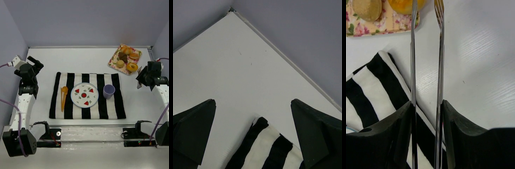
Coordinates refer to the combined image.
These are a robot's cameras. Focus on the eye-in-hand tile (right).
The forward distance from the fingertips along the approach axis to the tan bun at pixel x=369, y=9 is 0.23 metres.
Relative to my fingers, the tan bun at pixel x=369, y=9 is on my left.
